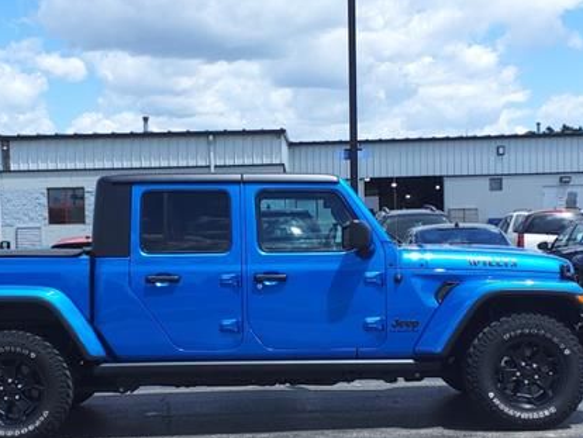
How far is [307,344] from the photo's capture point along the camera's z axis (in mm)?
6025

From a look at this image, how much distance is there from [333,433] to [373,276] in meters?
1.24

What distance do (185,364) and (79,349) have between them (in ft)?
2.47

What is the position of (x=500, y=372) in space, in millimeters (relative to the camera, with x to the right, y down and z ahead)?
(1521, 1120, 6192)

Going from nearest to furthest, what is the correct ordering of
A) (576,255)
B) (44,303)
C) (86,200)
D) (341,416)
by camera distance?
(44,303)
(341,416)
(576,255)
(86,200)

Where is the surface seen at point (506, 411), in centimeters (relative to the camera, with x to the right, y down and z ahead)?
(156, 140, 615)

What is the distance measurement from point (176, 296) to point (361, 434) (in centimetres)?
172

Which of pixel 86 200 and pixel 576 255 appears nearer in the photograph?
pixel 576 255

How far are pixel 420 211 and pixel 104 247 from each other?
1156cm

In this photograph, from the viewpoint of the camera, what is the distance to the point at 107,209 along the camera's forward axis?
6034 millimetres

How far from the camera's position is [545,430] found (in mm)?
6240

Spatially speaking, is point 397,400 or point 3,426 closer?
point 3,426

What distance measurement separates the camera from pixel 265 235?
610 centimetres

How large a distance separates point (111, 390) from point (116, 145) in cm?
2778

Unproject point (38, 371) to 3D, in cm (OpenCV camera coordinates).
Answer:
(-180, 108, 588)

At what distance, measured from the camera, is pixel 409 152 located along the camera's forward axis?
38986 mm

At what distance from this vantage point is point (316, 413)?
6940mm

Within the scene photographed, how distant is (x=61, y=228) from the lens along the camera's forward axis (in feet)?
109

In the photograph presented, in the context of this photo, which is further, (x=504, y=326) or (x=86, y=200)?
(x=86, y=200)

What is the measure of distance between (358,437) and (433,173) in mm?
33520

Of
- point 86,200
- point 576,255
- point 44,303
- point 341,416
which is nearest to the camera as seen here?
point 44,303

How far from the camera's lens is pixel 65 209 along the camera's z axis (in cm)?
3315

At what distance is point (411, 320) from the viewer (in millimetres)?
6091
